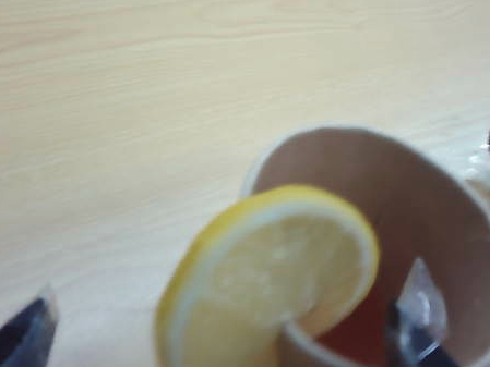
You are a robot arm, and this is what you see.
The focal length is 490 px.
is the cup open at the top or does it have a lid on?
It's open, with no lid on.

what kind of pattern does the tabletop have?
It has a pale wood-grain pattern.

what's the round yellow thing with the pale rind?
It's a slice of lemon.

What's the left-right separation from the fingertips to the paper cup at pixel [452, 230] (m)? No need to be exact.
right by 0.06 m

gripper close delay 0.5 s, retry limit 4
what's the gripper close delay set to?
0.5 s

